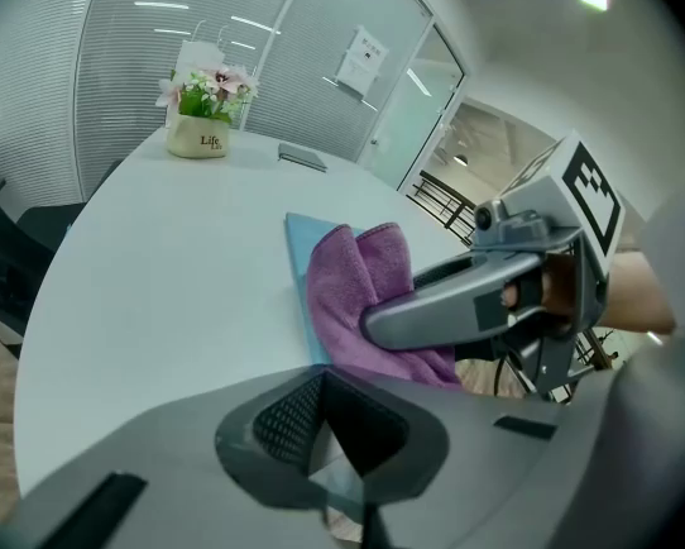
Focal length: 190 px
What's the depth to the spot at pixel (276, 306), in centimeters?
13.7 centimeters
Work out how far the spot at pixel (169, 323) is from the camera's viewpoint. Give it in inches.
3.5 inches
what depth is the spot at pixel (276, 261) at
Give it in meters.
0.172 meters
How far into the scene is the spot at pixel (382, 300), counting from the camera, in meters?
0.111 meters
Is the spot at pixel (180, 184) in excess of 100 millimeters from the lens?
Yep
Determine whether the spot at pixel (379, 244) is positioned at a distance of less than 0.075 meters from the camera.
Nope
